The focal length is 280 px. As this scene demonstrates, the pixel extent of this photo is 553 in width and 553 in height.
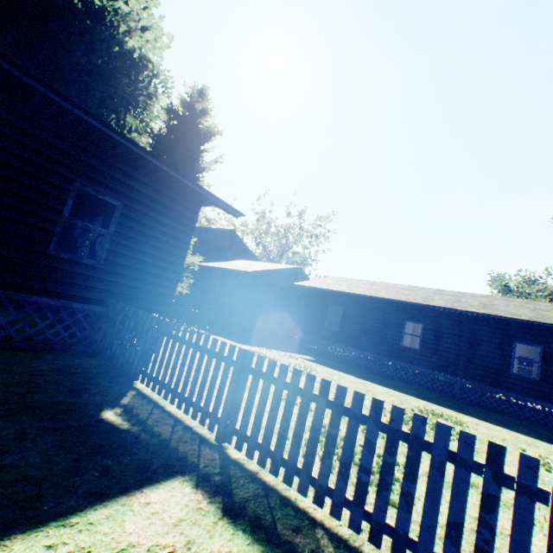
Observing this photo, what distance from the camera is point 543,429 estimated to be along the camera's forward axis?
11.8 meters

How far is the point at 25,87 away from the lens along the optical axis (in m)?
4.61

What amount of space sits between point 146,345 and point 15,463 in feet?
9.27

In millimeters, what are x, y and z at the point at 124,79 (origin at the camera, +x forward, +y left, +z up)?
(18500, 10146, 13152)

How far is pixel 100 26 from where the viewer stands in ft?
49.9

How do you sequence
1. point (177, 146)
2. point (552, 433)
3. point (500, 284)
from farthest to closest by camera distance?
point (500, 284)
point (177, 146)
point (552, 433)

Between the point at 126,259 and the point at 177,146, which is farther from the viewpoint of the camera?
the point at 177,146

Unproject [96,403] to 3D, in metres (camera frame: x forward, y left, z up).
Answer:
(4.00, 2.60, -1.84)

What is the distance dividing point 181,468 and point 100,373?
320 centimetres

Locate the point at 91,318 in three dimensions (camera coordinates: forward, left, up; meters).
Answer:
(6.45, 4.32, -0.98)

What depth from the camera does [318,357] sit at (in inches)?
706

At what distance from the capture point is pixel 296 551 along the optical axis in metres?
2.31

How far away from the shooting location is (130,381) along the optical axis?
523 centimetres

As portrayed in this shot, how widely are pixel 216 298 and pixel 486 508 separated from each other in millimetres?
21634

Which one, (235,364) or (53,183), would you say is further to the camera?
(53,183)

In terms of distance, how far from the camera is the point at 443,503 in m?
3.69

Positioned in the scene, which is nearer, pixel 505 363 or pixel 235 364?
pixel 235 364

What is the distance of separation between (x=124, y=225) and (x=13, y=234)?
6.68 ft

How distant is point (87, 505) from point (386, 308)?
56.8ft

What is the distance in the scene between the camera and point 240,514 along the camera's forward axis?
2564 millimetres

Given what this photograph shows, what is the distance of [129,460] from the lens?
9.64 feet

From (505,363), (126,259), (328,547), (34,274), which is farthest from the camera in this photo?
(505,363)

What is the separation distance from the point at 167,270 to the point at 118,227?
5.43 feet
